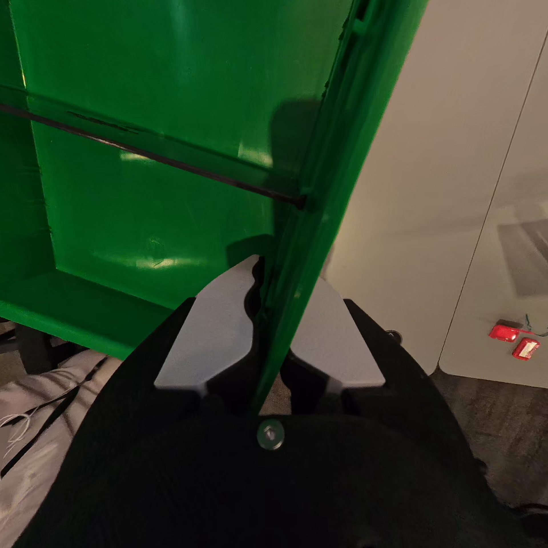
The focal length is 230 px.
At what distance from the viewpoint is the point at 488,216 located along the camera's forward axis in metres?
0.297

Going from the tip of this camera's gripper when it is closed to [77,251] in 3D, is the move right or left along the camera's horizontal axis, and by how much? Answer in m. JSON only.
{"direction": "left", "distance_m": 0.161}

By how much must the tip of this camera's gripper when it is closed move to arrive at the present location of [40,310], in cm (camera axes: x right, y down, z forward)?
(-16.8, 3.3, 2.1)

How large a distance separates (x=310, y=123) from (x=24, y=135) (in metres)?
0.182

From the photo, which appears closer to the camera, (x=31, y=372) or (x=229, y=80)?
(x=229, y=80)

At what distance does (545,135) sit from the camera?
0.862ft

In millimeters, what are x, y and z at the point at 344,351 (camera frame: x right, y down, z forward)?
(22, 25, 73)

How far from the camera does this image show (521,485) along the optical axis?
1.234m

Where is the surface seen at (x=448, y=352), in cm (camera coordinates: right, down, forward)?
(28.3, 12.7, 37.3)

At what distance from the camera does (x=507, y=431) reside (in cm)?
115.7

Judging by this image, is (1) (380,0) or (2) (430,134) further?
(2) (430,134)

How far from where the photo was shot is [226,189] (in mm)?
149

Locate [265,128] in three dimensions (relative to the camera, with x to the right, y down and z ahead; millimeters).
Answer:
(-5, -83, 131)

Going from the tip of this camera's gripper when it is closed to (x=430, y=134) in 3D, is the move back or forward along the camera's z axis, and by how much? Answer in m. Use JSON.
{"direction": "forward", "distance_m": 0.128}

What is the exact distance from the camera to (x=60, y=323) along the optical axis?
0.163 m

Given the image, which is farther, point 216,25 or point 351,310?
point 216,25

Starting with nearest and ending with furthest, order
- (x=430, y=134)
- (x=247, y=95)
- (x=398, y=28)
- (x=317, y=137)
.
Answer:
(x=398, y=28) < (x=317, y=137) < (x=247, y=95) < (x=430, y=134)

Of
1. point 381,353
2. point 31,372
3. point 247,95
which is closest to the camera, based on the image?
point 381,353

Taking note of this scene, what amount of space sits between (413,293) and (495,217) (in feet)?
0.450

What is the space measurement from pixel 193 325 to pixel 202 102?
126 mm

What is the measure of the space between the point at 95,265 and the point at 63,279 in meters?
0.030

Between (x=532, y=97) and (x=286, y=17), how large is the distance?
0.318 metres

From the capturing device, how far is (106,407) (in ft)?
0.195

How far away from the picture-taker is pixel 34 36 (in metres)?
0.130

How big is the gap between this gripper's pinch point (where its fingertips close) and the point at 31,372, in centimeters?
90.3

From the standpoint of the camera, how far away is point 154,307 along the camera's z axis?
19.4 centimetres

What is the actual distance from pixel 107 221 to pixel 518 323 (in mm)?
541
